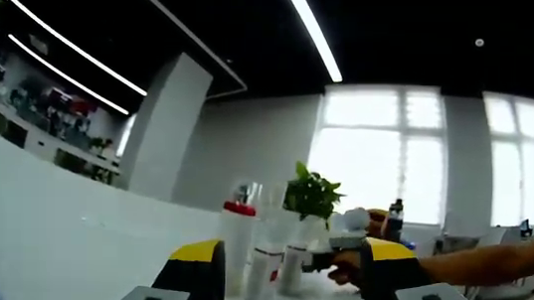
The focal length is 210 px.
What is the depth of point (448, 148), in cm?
197.4
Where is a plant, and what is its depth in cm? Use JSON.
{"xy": [311, 195], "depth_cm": 97.0}
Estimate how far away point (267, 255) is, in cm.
21.9
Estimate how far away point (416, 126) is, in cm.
225.8
